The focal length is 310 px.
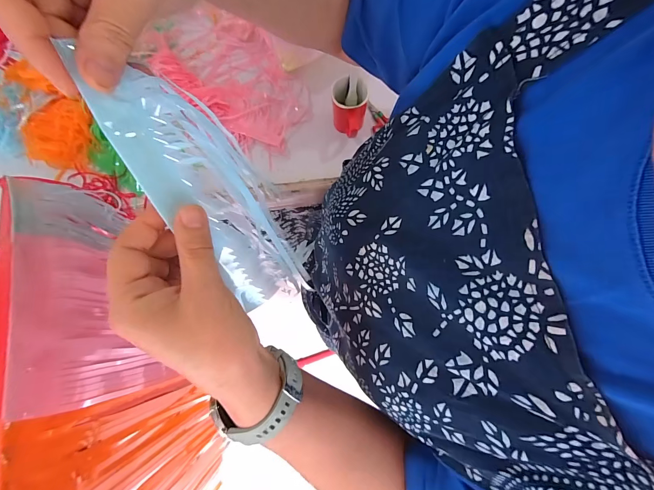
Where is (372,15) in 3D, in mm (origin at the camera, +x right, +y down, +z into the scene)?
(40, -201, 267)

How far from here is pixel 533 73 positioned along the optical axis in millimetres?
156

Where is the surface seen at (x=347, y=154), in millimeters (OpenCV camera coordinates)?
(44, -196, 663)

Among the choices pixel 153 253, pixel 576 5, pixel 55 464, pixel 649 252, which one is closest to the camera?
pixel 649 252

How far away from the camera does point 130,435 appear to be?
312mm

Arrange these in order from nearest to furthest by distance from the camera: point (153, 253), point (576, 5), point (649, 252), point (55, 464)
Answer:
point (649, 252) → point (576, 5) → point (153, 253) → point (55, 464)

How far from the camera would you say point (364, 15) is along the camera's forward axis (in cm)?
27.5

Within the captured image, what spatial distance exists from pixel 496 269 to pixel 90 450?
0.357 metres

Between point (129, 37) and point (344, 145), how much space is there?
1.789ft

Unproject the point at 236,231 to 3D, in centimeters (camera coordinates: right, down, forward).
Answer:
(-6.5, -1.0, 21.7)

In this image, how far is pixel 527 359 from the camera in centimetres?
15.7

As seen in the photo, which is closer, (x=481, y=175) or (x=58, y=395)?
(x=481, y=175)

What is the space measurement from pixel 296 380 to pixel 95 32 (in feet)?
0.738

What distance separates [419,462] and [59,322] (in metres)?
0.339

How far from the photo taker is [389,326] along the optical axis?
23.1cm

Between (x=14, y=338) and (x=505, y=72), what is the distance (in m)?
0.395

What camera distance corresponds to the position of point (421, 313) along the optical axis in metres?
0.212

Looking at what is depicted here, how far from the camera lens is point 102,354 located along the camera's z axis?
0.297m

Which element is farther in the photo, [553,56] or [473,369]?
[473,369]

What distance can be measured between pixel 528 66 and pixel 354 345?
0.223m

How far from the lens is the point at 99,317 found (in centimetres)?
31.3

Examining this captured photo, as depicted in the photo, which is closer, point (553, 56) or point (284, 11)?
point (553, 56)

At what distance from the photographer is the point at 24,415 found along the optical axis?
8.91 inches
